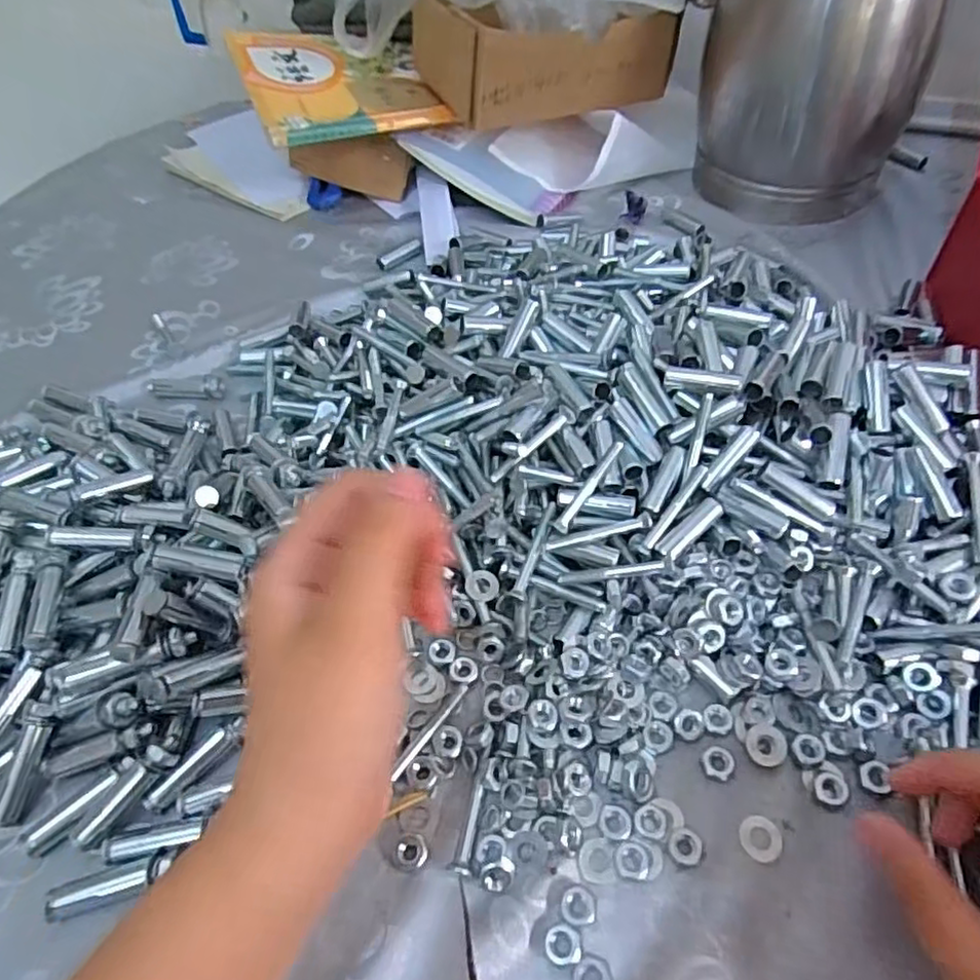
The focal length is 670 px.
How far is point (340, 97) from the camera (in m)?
0.567
